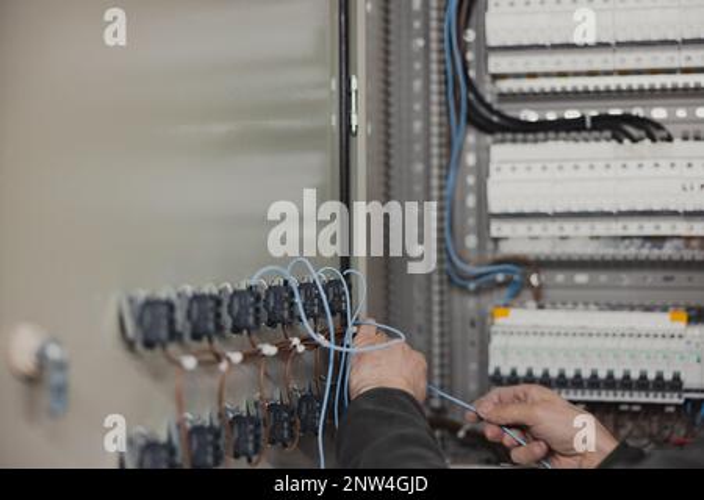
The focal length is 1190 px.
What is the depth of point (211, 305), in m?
1.246
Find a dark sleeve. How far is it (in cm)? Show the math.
Position in the image: (387, 433)
Edges: (340, 425), (438, 446)
Span in pixels = √((438 − 340)² + (446 − 425)²) = 100 px
Real span ≈ 11.5 cm
Depth = focal length × real span ÷ span in pixels = 1190 × 11.5 ÷ 100 = 136.8 cm
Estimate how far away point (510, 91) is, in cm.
186.6
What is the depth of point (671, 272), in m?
1.847
